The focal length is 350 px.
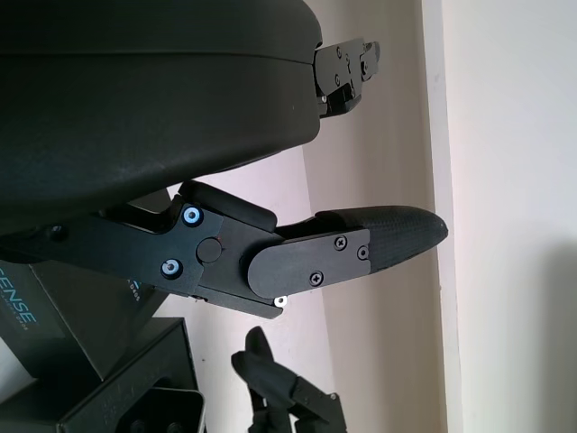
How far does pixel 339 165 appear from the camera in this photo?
0.475m

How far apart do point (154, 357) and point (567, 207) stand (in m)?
0.485

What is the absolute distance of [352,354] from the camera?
1.852ft

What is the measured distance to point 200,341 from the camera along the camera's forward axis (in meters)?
0.253

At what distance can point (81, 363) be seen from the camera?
0.443 feet

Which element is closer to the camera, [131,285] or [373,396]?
[131,285]

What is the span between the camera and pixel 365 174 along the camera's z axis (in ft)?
1.531

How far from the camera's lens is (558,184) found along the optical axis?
1.381ft

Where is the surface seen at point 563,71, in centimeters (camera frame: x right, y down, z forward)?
(30.4, -15.6, 38.8)

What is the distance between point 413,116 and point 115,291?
1.260ft

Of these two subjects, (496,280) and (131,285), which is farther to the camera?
(496,280)

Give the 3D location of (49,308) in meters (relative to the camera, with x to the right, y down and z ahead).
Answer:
(-0.085, 0.034, 0.125)

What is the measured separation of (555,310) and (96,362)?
0.548m

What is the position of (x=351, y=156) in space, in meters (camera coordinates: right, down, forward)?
(0.084, -0.074, 0.466)

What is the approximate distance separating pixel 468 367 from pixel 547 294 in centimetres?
15.8

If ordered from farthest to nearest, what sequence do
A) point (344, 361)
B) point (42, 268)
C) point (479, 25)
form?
point (344, 361) → point (479, 25) → point (42, 268)

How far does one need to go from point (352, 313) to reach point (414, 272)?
11.7 centimetres

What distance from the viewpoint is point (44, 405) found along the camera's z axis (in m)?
0.130

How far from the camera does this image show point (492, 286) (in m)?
0.481

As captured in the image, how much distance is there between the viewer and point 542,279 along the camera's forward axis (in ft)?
1.507

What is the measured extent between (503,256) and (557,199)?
3.69 inches

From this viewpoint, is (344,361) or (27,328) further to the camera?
(344,361)

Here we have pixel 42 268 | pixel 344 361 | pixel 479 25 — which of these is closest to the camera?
pixel 42 268
